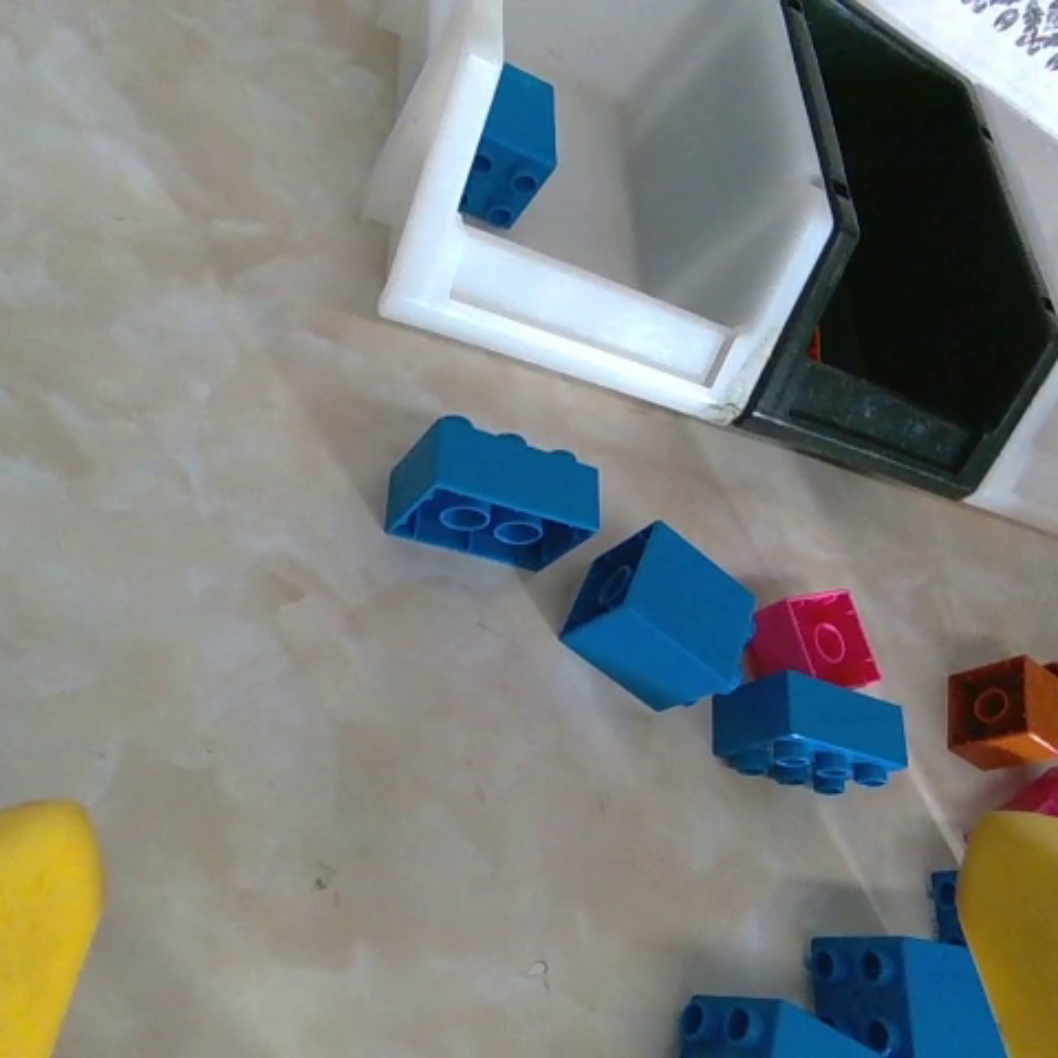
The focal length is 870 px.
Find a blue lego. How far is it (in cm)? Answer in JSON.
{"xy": [477, 494], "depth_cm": 21.2}
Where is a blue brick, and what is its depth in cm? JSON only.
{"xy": [657, 618], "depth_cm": 22.6}
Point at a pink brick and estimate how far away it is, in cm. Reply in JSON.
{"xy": [810, 633], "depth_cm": 27.1}
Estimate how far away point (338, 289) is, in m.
0.254
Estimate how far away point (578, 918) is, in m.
0.217
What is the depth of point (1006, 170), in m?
0.349
